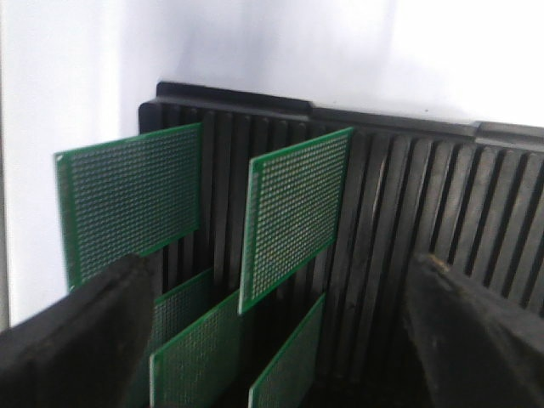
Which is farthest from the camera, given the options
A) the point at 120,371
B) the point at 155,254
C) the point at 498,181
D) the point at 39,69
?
the point at 39,69

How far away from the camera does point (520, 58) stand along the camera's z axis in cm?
20.7

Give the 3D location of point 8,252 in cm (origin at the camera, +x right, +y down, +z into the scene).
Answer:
(-19.1, 4.8, 30.5)

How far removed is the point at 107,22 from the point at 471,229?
23.2 cm

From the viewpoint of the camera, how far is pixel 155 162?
19.3 centimetres

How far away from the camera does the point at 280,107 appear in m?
0.232

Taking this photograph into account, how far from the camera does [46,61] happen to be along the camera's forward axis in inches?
10.48

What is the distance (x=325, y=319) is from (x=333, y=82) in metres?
0.130

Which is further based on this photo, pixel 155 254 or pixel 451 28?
pixel 155 254

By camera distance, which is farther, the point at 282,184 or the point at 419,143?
the point at 419,143

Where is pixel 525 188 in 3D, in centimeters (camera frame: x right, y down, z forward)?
(11.3, 0.1, 18.7)

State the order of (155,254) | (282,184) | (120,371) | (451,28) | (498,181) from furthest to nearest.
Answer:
(155,254)
(451,28)
(498,181)
(282,184)
(120,371)

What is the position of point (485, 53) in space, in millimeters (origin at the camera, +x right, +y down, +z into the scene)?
(106, -66, 210)

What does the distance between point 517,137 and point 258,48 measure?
0.464 ft

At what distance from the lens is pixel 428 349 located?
96 millimetres

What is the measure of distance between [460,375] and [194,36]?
216mm

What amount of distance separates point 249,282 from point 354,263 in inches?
3.17

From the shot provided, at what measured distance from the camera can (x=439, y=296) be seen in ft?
0.303

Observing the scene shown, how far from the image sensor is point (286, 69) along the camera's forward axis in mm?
233

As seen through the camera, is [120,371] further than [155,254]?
No

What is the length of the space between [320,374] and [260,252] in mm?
123

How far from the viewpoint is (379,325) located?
0.733 ft

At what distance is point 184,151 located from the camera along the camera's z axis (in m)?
0.208
